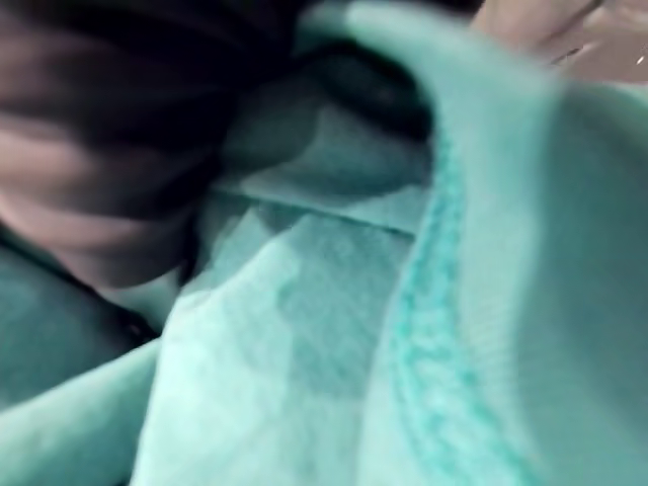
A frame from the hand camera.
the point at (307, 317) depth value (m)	0.058
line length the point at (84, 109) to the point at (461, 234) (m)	0.083
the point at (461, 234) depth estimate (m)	0.070
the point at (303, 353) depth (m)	0.053
